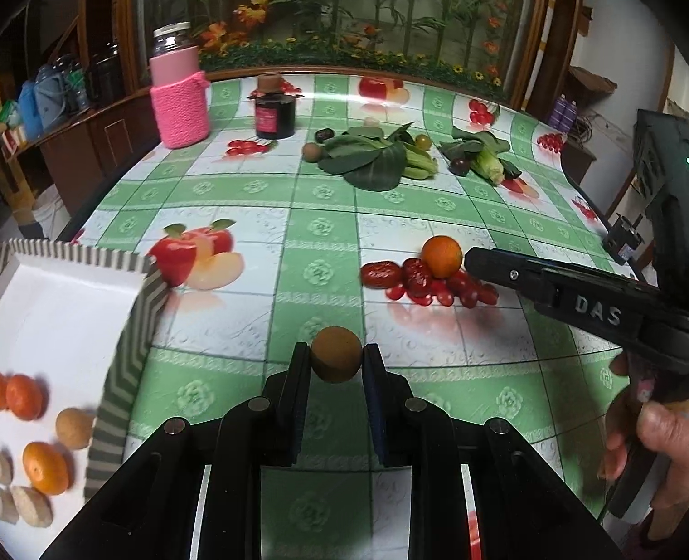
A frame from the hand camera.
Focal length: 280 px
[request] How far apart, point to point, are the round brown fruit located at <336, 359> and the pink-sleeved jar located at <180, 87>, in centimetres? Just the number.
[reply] 37.4
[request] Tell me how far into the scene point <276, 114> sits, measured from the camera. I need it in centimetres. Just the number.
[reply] 31.1
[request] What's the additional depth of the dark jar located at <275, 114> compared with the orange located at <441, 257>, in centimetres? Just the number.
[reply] 11.7
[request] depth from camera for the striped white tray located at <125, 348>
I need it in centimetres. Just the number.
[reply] 11.4
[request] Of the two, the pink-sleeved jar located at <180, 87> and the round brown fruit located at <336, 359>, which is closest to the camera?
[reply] round brown fruit
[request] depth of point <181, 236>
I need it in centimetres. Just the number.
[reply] 20.9
